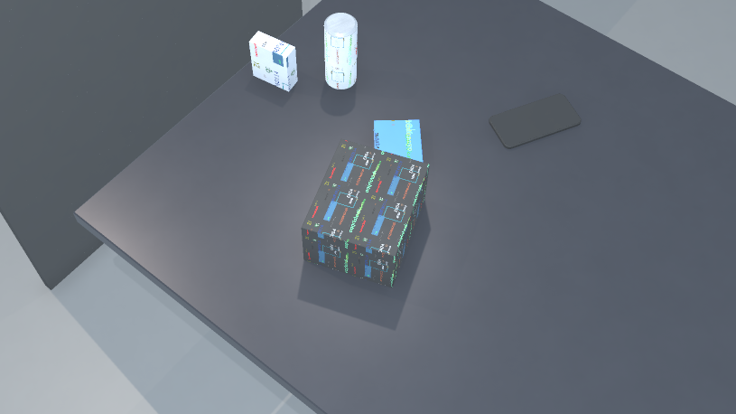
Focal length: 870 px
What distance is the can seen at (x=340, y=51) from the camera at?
Close to 1.39 m.
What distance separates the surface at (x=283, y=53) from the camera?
Estimated at 1.40 m.
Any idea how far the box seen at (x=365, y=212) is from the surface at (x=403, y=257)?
Just about 0.11 m.
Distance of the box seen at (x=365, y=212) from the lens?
It's roughly 1.23 m from the lens.
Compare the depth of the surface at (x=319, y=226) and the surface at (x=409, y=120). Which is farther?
The surface at (x=409, y=120) lies farther out.
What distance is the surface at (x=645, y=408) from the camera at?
It's roughly 1.18 m from the lens.
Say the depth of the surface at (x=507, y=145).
The surface at (x=507, y=145) sits about 1.41 m away.
